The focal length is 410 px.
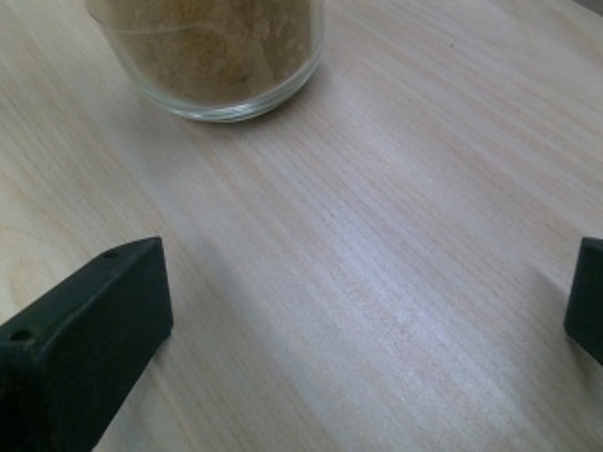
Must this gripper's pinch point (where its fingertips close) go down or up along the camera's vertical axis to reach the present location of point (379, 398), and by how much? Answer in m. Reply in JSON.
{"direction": "down", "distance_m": 0.045}

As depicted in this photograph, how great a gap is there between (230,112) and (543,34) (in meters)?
0.15

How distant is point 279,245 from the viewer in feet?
0.49

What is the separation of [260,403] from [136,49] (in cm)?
12.7

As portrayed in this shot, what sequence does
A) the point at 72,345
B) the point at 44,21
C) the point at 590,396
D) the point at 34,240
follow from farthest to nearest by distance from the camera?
the point at 44,21 → the point at 34,240 → the point at 590,396 → the point at 72,345

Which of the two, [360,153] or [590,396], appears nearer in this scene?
[590,396]

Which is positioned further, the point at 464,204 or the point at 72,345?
the point at 464,204

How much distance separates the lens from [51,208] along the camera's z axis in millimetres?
165

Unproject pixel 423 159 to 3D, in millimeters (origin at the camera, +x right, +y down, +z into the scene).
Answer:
(49, -27, 160)

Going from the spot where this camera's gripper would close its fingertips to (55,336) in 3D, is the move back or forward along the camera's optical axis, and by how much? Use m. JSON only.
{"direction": "back", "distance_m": 0.047}

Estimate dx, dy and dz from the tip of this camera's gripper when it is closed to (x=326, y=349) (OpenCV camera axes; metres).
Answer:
(-0.009, 0.033, 0.018)

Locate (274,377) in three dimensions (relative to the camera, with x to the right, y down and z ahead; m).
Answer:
(-0.008, 0.047, 0.127)

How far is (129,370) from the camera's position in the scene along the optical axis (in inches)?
3.38

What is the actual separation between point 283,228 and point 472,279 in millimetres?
69

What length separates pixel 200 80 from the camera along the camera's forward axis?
155 mm

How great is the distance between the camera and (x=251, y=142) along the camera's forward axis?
0.564 feet

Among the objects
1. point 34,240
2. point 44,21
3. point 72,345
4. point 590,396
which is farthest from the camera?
point 44,21

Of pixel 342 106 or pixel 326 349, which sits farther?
pixel 342 106

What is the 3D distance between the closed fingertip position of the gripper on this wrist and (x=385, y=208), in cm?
4.5

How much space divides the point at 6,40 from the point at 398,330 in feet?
0.77

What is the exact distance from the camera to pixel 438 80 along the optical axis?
17.9 centimetres

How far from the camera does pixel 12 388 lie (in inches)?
2.49

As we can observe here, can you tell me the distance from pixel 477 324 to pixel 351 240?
51 millimetres

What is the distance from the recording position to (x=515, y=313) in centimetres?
12.9

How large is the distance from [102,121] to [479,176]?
0.16 meters

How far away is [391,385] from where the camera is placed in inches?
4.82

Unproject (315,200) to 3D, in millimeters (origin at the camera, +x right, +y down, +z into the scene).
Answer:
(6, -10, 156)
